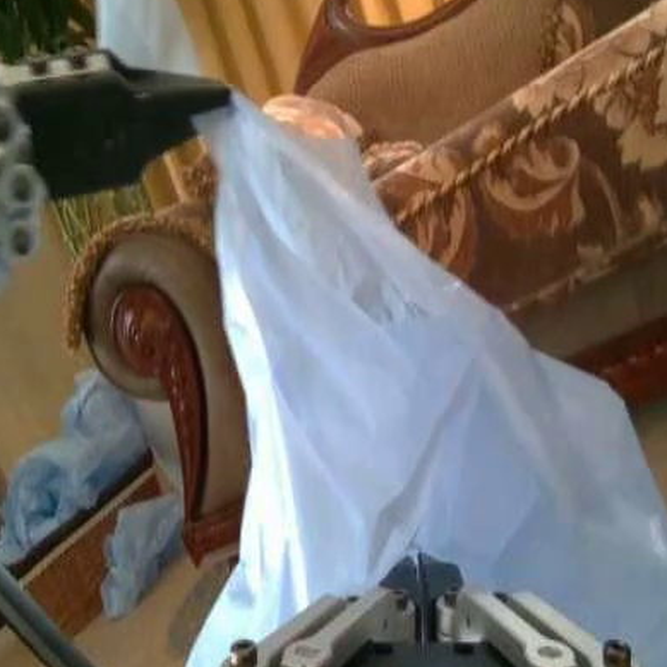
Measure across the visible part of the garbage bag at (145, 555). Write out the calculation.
True span ≈ 17.6 cm
Edges: (105, 554), (173, 557)
Apparent span = sqrt((173 - 105)^2 + (557 - 554)^2) = 68 px
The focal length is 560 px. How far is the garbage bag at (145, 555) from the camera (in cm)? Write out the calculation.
Depth = focal length * true span / apparent span = 560 * 17.6 / 68 = 144.9 cm
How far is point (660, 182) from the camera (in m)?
0.720
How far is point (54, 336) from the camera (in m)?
2.410
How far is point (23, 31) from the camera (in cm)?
174.3
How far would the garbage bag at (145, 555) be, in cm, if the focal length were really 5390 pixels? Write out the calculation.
Depth = focal length * true span / apparent span = 5390 * 17.6 / 68 = 1395.1 cm
